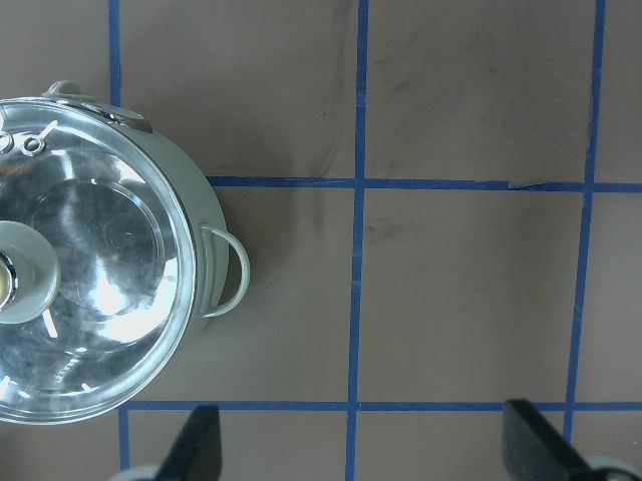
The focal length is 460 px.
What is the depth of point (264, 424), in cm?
50.0
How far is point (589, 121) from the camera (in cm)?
46.9
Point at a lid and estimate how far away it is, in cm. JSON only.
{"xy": [100, 261], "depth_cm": 40.6}
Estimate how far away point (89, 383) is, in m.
0.37
